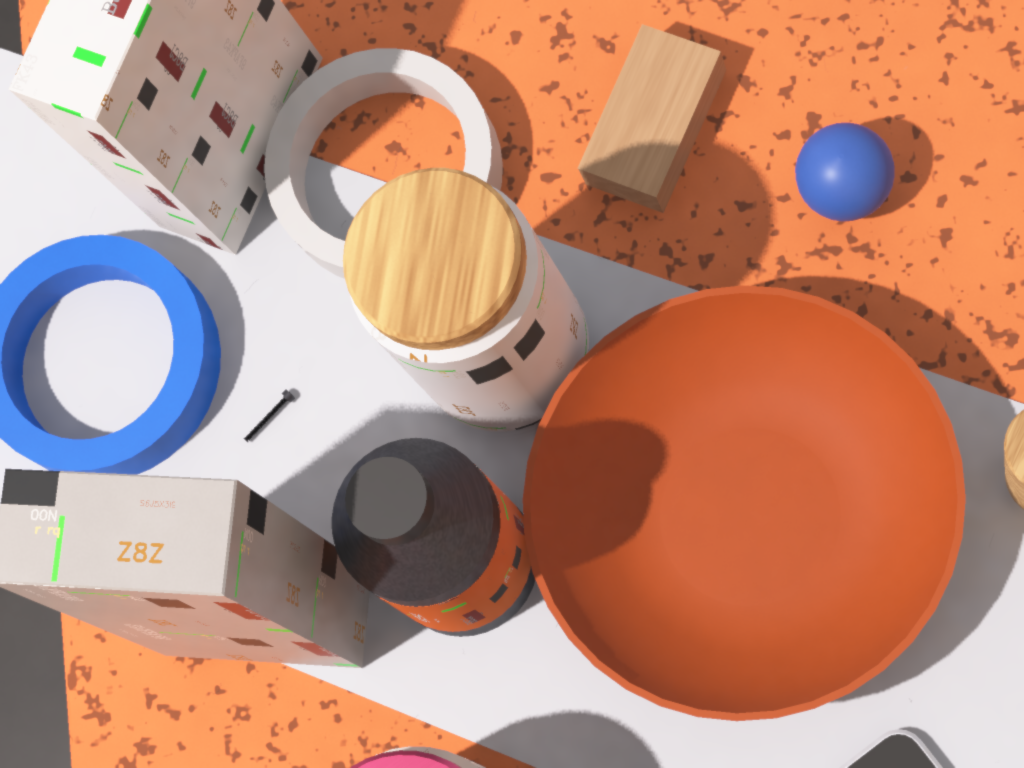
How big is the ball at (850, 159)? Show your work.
Real span ~ 3.8 cm
Endpoints: (823, 215), (866, 128)
Span in pixels = sqrt((866 - 823)**2 + (215 - 128)**2) = 97 px
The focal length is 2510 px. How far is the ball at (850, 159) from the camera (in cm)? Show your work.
Distance = focal length * real span / span in pixels = 2510 * 3.8 / 97 = 98.3 cm
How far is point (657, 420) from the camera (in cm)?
101.4
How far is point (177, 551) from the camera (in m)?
0.851
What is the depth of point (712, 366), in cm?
101.0
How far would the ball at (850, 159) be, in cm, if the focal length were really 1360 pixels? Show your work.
Distance = focal length * real span / span in pixels = 1360 * 3.8 / 97 = 53.3 cm
